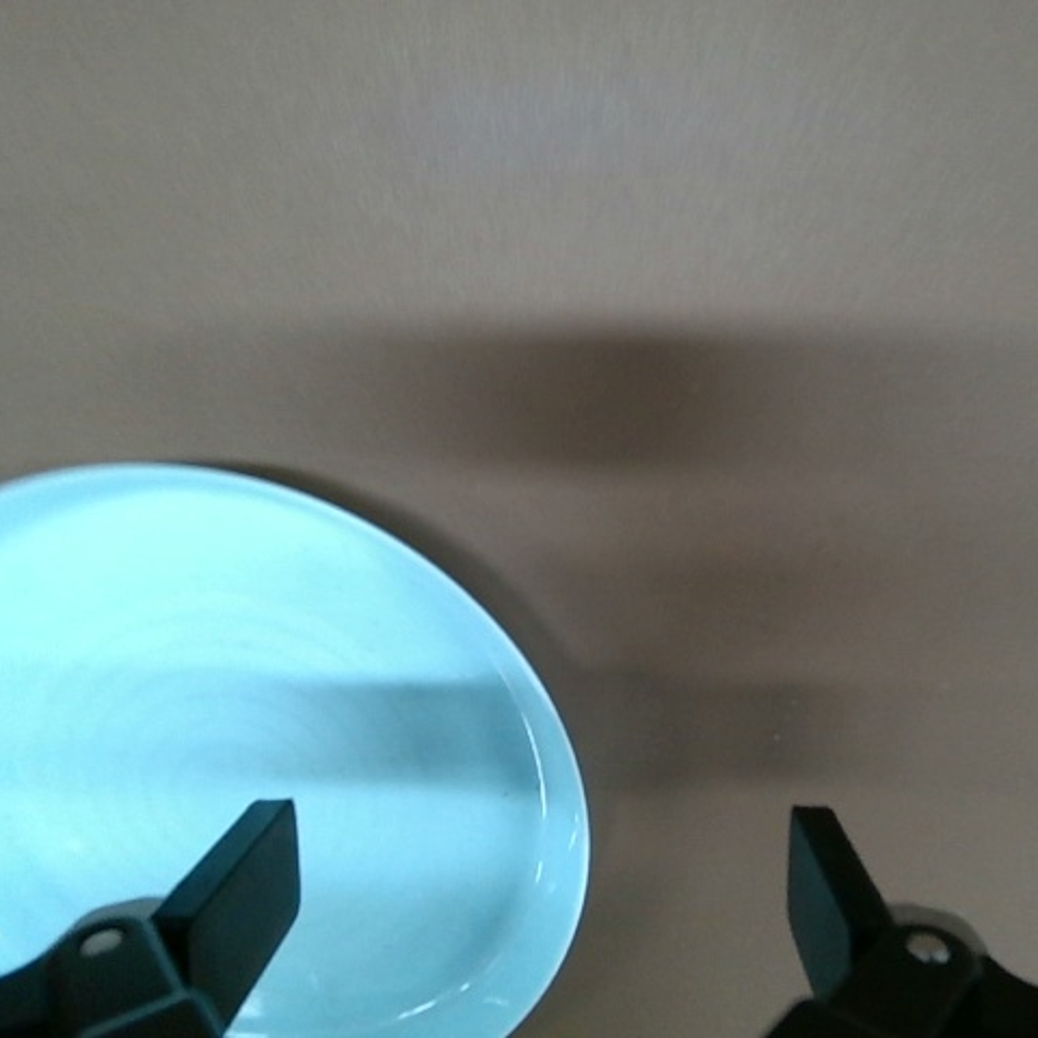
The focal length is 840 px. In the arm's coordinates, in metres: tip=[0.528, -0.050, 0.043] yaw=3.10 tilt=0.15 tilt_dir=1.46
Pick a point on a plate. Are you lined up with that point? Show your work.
Plate: pixel (156, 647)
Spot straight below the gripper: (561, 725)
Offset right in the picture ≈ -0.099 m
Offset up in the picture ≈ 0.019 m
Picture right, in the arm's axes = (cos(yaw), sin(yaw)) = (cos(3.10), sin(3.10)) = (-0.999, 0.042)
Picture up, in the arm's axes = (-sin(yaw), cos(yaw)) = (-0.042, -0.999)
Move = offset right × picture right + offset up × picture up = -0.099 × (-0.999, 0.042) + 0.019 × (-0.042, -0.999) = (0.098, -0.023) m
Goal = tip + move = (0.528, -0.050) + (0.098, -0.023) = (0.626, -0.073) m
Distance to move = √(0.098² + (-0.023)²) = 0.101 m
Lined up (within 0.02 m)? 0.101 ≥ 0.02, so no
